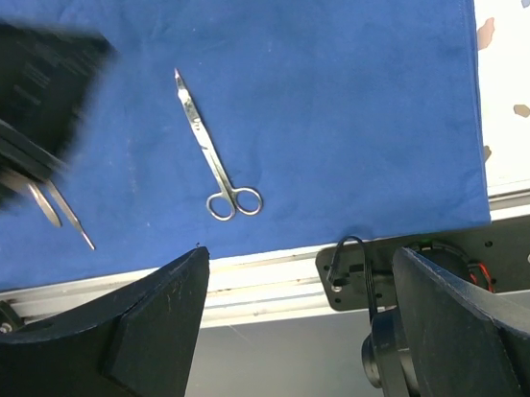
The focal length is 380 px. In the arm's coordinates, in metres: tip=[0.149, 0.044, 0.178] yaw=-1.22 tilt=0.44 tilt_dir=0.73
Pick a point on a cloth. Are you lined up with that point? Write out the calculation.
Cloth: pixel (331, 82)
Spot straight below the gripper: (339, 139)
Gap right in the picture ~ -0.008 m
Gap up in the picture ~ 0.042 m
Picture right, in the arm's axes = (cos(yaw), sin(yaw)) = (cos(-1.22), sin(-1.22)) = (0.344, -0.939)
Picture up, in the arm's axes = (-sin(yaw), cos(yaw)) = (0.939, 0.344)
Move = gap right * picture right + gap up * picture up = -0.008 * (0.344, -0.939) + 0.042 * (0.939, 0.344) = (0.037, 0.022) m
New position = tip + move = (0.149, 0.044) + (0.037, 0.022) = (0.186, 0.066) m
Length of the move = sqrt(0.037**2 + 0.022**2) = 0.043 m
Lined up (within 0.02 m)? 0.043 >= 0.02, so no
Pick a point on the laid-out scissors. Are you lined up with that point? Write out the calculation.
Laid-out scissors: pixel (229, 193)
Spot straight below the gripper: (339, 139)
Gap right in the picture ~ -0.096 m
Gap up in the picture ~ -0.053 m
Picture right, in the arm's axes = (cos(yaw), sin(yaw)) = (cos(-1.22), sin(-1.22)) = (0.344, -0.939)
Picture up, in the arm's axes = (-sin(yaw), cos(yaw)) = (0.939, 0.344)
Move = gap right * picture right + gap up * picture up = -0.096 * (0.344, -0.939) + (-0.053) * (0.939, 0.344) = (-0.083, 0.072) m
New position = tip + move = (0.149, 0.044) + (-0.083, 0.072) = (0.066, 0.116) m
Length of the move = sqrt((-0.083)**2 + 0.072**2) = 0.110 m
Lined up (within 0.02 m)? 0.110 >= 0.02, so no
